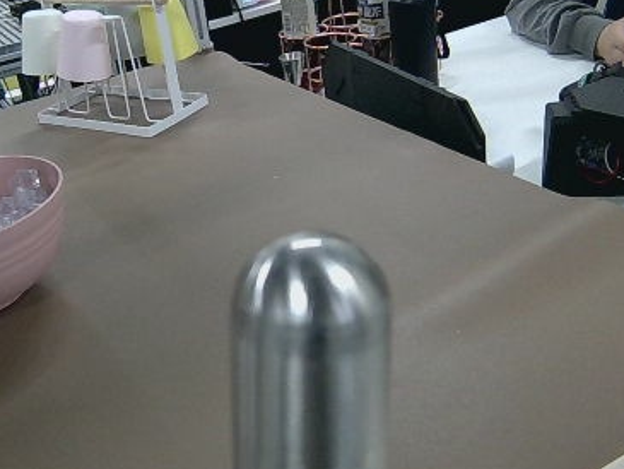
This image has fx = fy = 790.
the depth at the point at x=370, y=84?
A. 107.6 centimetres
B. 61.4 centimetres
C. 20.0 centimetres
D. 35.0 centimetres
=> A.
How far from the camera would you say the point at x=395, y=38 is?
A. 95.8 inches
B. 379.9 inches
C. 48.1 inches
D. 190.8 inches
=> C.
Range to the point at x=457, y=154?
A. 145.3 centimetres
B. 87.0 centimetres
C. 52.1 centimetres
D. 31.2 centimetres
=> B.
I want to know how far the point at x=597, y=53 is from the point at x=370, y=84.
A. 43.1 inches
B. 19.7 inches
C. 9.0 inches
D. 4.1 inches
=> B.
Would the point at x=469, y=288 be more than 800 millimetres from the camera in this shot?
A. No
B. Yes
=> A.
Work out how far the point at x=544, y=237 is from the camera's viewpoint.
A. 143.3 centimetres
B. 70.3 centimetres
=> B.
